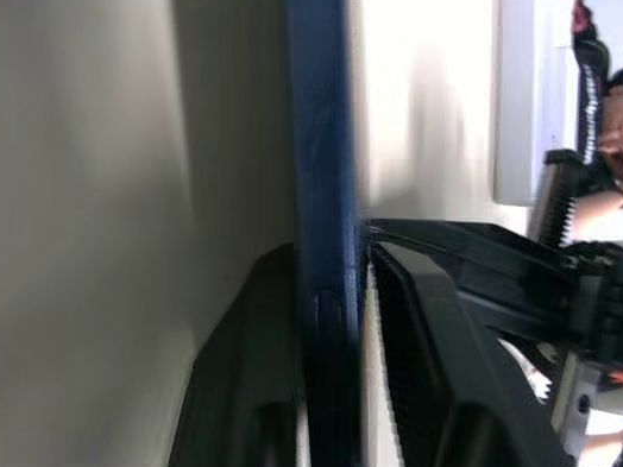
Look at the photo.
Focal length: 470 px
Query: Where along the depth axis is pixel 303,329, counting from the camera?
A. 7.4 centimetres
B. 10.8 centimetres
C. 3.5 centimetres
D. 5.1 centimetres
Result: A
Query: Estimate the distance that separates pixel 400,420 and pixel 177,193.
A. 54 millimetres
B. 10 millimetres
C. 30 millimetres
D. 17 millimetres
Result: A
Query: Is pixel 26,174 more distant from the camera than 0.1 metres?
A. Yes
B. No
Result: B
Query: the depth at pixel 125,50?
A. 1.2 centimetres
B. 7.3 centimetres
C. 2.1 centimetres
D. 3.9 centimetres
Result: B
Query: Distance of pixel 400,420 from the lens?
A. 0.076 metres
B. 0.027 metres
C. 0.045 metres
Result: A
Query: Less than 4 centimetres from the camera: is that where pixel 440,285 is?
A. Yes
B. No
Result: B
